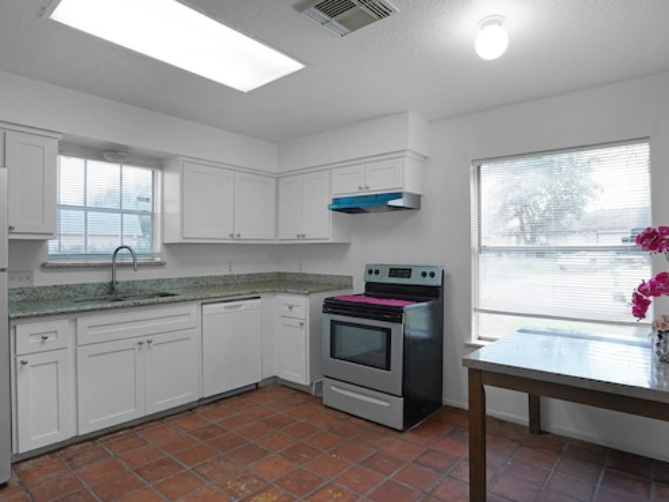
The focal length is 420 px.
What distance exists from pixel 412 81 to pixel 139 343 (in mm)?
2663

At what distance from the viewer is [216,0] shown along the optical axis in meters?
1.97

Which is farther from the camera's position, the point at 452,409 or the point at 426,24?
the point at 452,409

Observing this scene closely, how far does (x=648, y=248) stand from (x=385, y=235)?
2.15 metres

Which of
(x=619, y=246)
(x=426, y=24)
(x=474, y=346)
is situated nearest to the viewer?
(x=426, y=24)

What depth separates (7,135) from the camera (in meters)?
2.74

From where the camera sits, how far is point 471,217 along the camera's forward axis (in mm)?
3494

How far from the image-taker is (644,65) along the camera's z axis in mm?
2633

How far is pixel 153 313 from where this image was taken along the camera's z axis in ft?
10.3

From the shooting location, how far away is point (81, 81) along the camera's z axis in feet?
9.37

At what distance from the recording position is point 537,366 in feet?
6.57

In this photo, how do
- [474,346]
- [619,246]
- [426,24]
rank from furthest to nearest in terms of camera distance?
1. [474,346]
2. [619,246]
3. [426,24]

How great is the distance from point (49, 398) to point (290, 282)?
253 cm

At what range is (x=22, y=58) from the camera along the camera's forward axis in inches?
99.3

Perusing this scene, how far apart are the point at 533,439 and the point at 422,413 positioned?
2.53 feet

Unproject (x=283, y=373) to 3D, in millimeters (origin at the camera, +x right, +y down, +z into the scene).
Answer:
(-474, 1146, 3940)

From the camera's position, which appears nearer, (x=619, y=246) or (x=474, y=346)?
(x=619, y=246)

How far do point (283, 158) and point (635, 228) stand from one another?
3127 millimetres

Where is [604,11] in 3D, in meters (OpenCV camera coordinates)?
(1.28, -1.13, 2.05)

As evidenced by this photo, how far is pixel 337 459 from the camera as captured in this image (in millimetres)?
2619

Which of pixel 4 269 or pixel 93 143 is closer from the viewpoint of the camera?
pixel 4 269

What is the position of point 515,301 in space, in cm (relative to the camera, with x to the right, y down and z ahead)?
(141, 40, 331)

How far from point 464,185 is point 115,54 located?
2.63 metres
